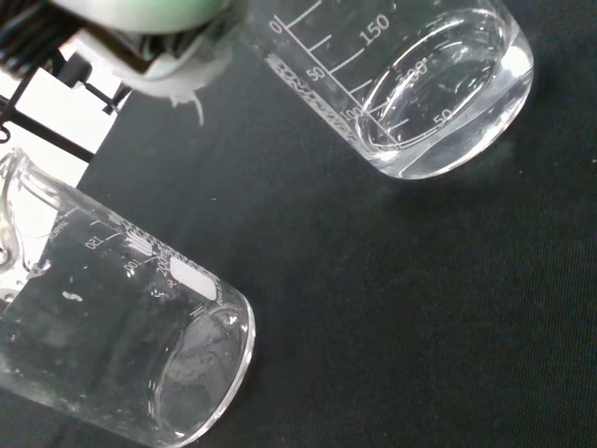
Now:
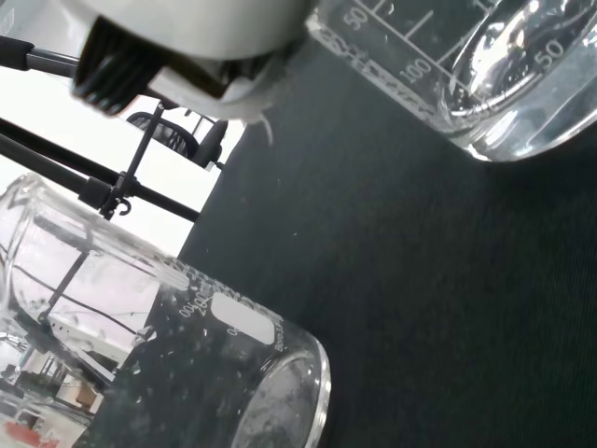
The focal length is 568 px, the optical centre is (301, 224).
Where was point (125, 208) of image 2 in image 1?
[4, 136]
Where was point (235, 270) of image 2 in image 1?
[147, 221]
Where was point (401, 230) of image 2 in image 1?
[316, 214]
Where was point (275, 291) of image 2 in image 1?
[195, 248]
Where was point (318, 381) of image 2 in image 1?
[246, 328]
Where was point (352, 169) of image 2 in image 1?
[270, 149]
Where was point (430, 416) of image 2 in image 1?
[336, 356]
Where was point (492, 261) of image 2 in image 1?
[386, 251]
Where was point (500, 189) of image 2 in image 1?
[395, 197]
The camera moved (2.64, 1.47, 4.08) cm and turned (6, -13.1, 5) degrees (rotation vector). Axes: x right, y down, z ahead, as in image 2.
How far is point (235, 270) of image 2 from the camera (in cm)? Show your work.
Same point in image 1: (147, 221)
Lens distortion: small
Without the rotation = (147, 221) rotated by (-6, 13.1, -5) degrees = (283, 287)
Shift in x = 283 - 235 = 48 px
Pixels from centre = 283 - 301 = -18 px
Depth = (focal length * move right - pixels from centre * move ahead) / shift = (568 * 2.64 - (-18) * 4.08) / 48 = (1499.52 - (-73.44)) / 48 = 1572.96 / 48 = 32.8 cm
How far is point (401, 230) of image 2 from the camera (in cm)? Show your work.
Same point in image 1: (316, 214)
Lens distortion: small
Without the rotation = (316, 214) rotated by (-6, 13.1, -5) degrees = (451, 267)
Shift in x = 451 - 401 = 50 px
Pixels from centre = 451 - 301 = 150 px
Depth = (focal length * move right - pixels from centre * move ahead) / shift = (568 * 2.64 - 150 * 4.08) / 50 = (1499.52 - 612) / 50 = 887.52 / 50 = 17.8 cm
